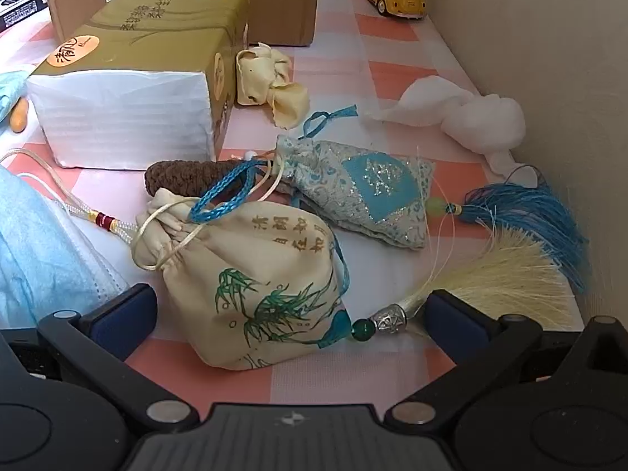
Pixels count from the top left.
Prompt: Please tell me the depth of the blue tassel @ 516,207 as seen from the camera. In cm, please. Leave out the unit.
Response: 19.2

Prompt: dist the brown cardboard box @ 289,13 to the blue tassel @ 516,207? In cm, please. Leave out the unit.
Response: 21.0

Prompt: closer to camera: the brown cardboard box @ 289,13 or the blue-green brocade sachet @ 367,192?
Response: blue-green brocade sachet

